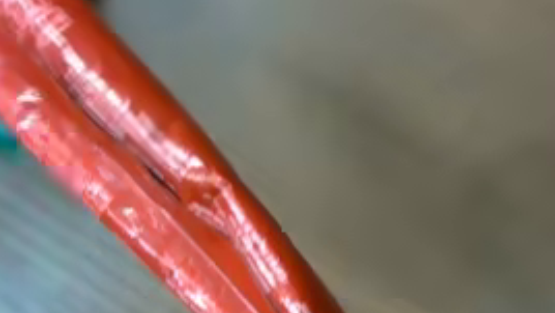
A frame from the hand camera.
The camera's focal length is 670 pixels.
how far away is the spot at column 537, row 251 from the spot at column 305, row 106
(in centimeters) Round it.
Around 10 cm.
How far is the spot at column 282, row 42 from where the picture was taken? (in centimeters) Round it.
Around 24 cm.
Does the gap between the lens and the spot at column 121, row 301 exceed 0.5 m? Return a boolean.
False
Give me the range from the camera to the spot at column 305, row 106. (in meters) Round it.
Around 0.25 m.
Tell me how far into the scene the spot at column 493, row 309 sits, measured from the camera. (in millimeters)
Around 240 mm.
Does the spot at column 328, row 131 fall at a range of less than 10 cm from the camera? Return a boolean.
False
